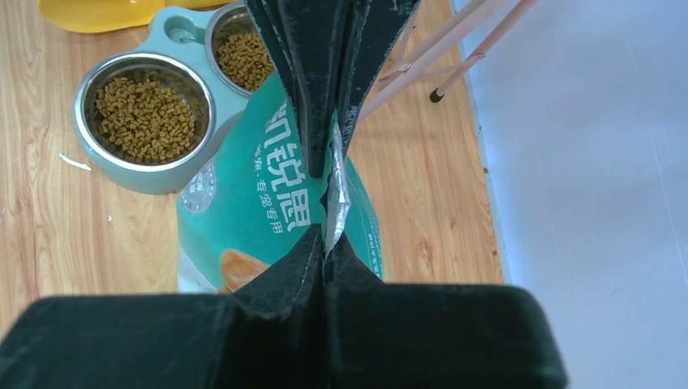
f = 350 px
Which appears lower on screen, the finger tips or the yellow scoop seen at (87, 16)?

the finger tips

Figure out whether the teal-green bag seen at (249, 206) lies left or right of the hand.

left

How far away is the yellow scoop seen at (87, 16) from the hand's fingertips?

42.0cm

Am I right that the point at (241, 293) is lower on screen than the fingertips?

yes

